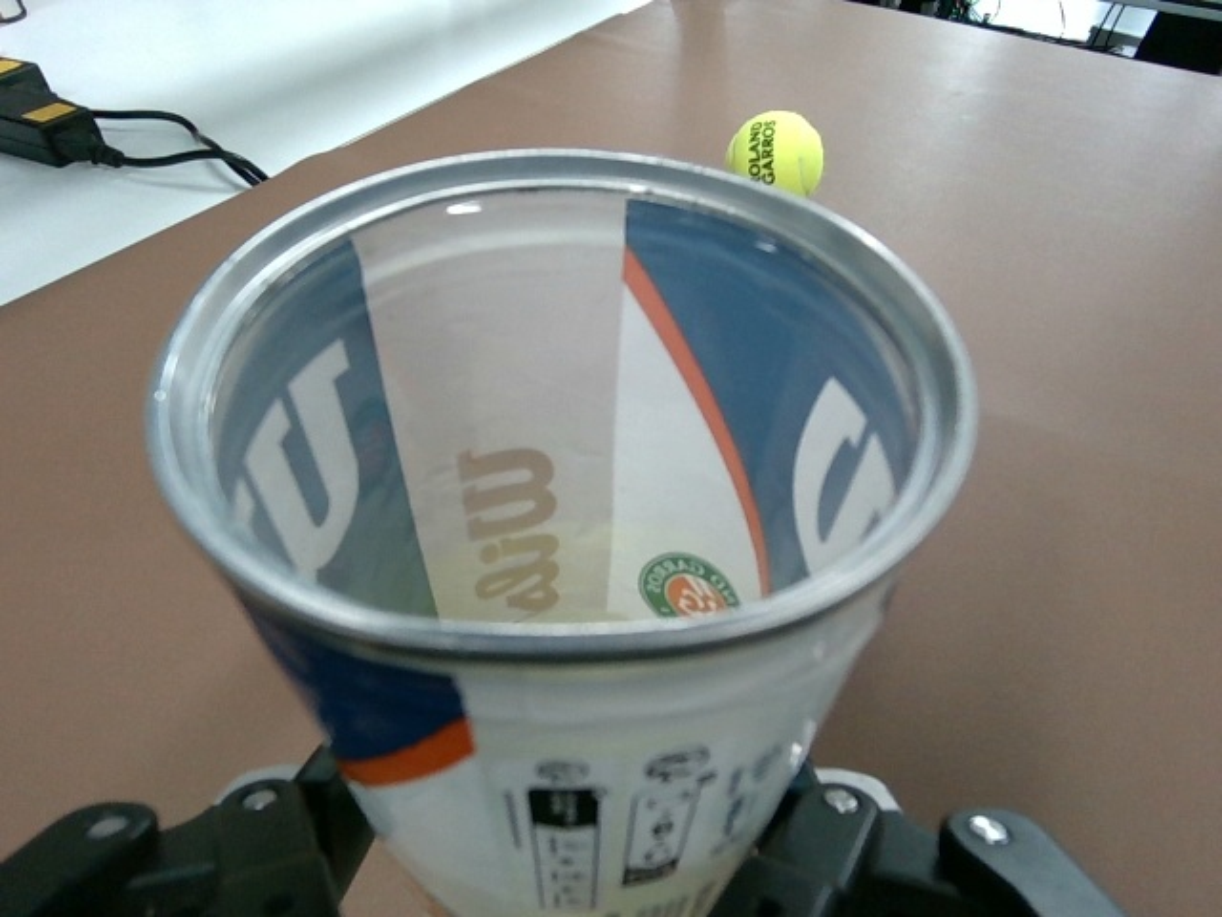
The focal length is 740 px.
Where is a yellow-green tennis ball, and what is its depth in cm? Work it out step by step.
Pixel: (774, 151)
Edges: (737, 134), (822, 162)
Size in pixels = √((822 − 737)² + (162 − 134)²) = 89 px
Actual size ≈ 6.2 cm
Depth = focal length × actual size / size in pixels = 740 × 6.2 / 89 = 51.6 cm
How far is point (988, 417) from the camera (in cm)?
39.4
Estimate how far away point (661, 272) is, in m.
0.136
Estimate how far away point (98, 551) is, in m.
0.299
